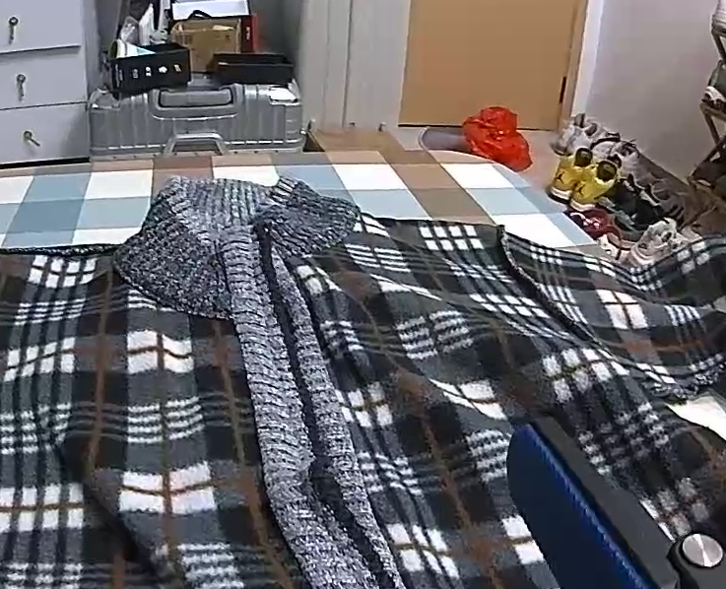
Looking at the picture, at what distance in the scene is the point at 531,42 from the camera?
2.107 metres

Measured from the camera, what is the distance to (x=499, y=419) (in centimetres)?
34.3

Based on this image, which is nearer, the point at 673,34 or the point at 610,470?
the point at 610,470

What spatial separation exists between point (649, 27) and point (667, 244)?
988mm

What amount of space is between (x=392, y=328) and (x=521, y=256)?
0.165m

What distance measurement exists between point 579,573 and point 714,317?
40.4cm

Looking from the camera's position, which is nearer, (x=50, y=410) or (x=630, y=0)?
(x=50, y=410)

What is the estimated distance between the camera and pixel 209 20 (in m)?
1.371

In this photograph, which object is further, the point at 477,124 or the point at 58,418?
the point at 477,124

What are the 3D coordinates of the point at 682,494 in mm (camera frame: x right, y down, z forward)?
(180, 110, 291)

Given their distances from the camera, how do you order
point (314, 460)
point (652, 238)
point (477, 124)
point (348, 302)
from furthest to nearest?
point (477, 124) > point (652, 238) > point (348, 302) > point (314, 460)

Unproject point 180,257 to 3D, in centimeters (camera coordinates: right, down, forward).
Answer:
(-12.0, -2.4, 39.2)

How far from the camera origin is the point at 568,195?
1725mm

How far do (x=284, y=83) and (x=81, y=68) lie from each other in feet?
1.708

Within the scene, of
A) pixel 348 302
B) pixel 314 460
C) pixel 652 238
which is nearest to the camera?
pixel 314 460

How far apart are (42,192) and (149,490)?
0.397 meters

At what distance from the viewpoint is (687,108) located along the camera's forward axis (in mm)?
1769

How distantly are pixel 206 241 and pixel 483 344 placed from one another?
19.6 centimetres

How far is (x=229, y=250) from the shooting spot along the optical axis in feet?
1.303

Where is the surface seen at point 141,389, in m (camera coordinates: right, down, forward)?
(-0.119, 0.053, 0.315)

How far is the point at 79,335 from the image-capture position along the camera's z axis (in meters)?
0.337

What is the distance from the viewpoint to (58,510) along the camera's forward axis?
247 mm

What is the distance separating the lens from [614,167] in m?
1.663
